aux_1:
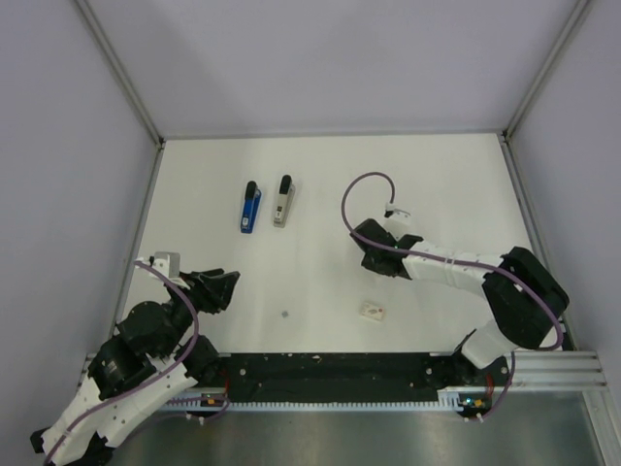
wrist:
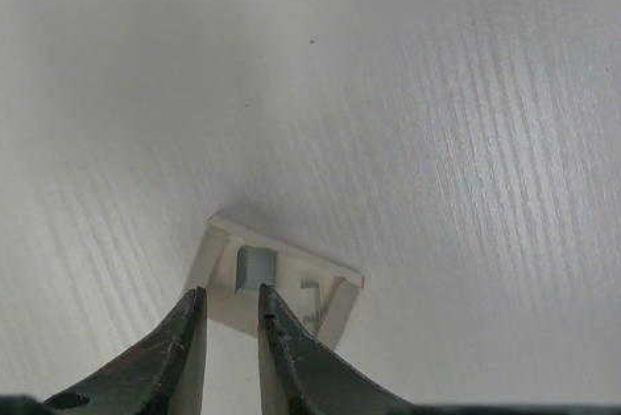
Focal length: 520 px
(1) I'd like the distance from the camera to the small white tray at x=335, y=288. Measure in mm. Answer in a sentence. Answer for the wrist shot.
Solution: I'd say 169 mm.
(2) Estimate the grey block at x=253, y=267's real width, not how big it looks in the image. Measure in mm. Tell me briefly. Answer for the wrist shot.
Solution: Around 13 mm, I'd say.
